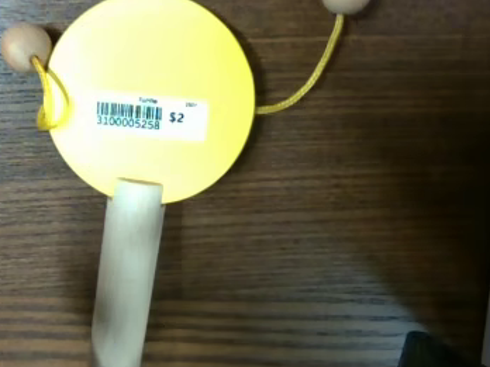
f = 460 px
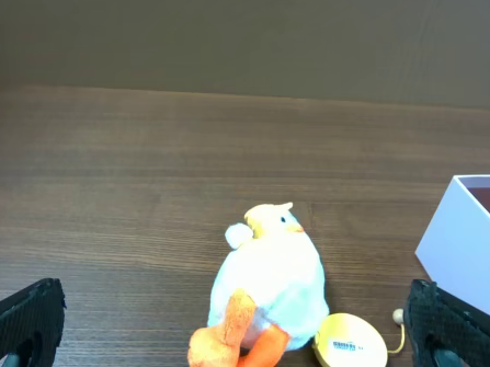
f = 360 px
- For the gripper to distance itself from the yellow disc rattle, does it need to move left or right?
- Left.
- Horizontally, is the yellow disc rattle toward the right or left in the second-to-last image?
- Left.
